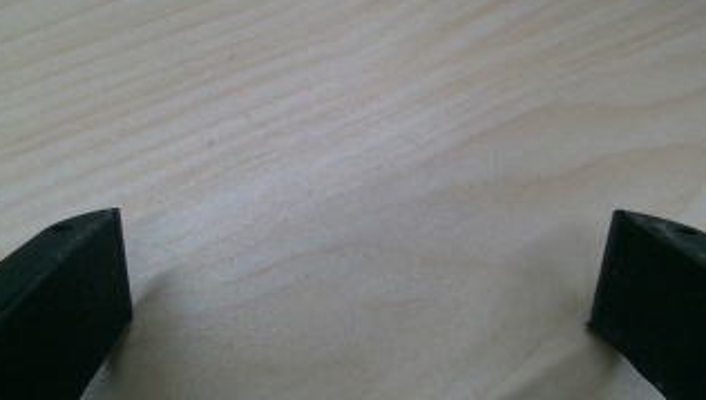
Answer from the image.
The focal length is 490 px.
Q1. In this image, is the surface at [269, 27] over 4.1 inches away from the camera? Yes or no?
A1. yes

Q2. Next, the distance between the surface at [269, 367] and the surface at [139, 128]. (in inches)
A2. 2.6 inches or so.

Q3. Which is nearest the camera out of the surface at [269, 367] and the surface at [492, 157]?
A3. the surface at [269, 367]

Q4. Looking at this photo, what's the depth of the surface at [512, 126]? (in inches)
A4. Roughly 4.7 inches.

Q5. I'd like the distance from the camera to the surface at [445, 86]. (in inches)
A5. Estimated at 4.9 inches.

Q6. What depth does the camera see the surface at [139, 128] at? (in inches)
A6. Somewhere near 4.5 inches.

